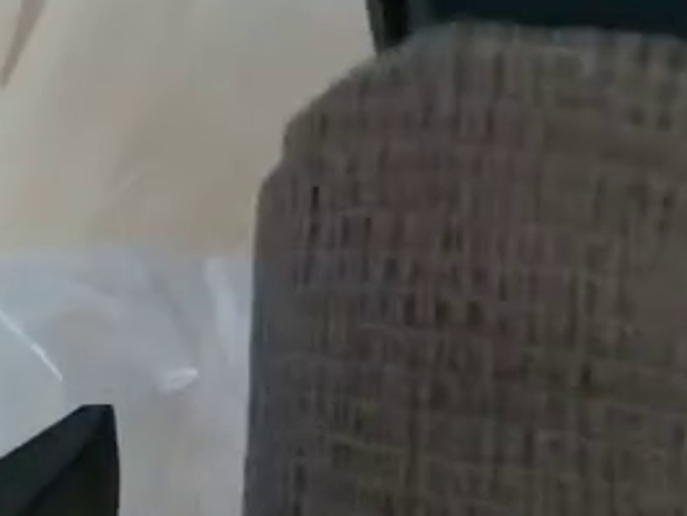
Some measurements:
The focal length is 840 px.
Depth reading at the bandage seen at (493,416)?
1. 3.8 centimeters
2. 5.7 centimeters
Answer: 2
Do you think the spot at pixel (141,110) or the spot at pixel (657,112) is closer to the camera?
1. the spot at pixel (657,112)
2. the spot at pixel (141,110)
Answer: 1
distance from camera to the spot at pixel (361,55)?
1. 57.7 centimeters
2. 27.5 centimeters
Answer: 2
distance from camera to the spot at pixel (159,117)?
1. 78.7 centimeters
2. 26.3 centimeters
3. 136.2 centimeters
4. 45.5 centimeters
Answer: 2
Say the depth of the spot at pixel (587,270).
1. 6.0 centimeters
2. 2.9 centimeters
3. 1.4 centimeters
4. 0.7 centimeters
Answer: 1
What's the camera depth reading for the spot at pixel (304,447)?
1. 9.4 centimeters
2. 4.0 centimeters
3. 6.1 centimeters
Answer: 3
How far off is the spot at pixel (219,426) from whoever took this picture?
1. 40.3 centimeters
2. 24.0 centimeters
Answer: 2
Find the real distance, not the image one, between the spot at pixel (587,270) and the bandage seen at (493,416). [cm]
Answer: 1.2 centimeters
